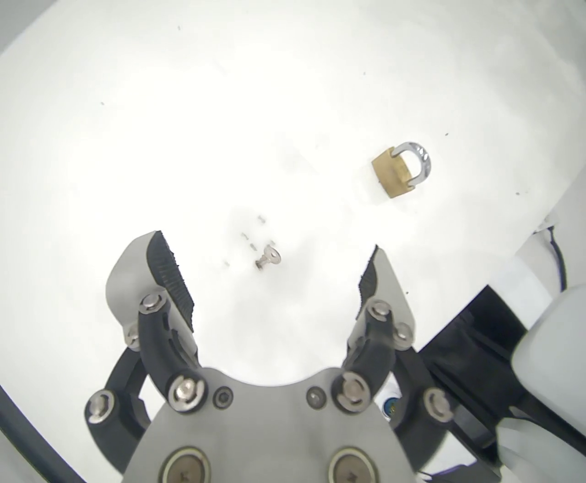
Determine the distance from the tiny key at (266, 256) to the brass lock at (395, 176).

Just about 147 mm.

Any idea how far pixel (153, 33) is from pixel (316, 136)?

~211 mm

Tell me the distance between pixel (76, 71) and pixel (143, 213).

Looks like 178 mm.

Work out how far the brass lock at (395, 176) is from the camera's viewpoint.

Roughly 205 mm.

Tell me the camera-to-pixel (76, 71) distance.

Approximately 214 mm.

